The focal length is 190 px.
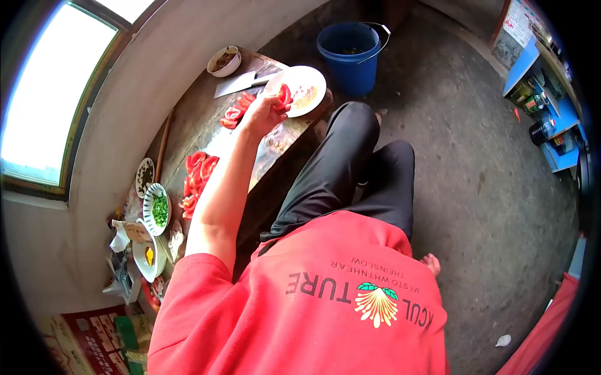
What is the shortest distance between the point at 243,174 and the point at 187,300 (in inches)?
9.06

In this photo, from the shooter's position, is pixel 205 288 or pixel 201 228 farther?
pixel 201 228

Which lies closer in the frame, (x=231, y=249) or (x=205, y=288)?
(x=205, y=288)

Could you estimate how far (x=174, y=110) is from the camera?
69.7cm

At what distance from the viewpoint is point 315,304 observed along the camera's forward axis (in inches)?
6.52

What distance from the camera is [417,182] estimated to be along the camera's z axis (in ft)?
2.974

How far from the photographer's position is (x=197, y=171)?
56.0cm

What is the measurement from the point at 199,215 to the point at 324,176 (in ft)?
0.797

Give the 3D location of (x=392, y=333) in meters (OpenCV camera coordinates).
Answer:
(0.097, 0.148, 0.139)

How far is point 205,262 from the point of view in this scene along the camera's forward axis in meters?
0.210

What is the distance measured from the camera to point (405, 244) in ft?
1.212

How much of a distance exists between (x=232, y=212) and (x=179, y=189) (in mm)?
460

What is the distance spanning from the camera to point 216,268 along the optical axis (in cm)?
21.2

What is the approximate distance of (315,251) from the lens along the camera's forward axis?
0.719 feet

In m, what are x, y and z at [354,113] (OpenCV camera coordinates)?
(0.113, -0.155, 0.357)

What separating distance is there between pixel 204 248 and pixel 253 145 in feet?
0.679

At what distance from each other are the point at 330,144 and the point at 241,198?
20.3 cm

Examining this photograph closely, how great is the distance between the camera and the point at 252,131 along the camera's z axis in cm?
34.5

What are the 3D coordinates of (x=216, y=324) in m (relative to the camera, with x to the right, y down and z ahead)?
(-0.076, 0.124, 0.133)

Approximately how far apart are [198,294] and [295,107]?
47.4cm
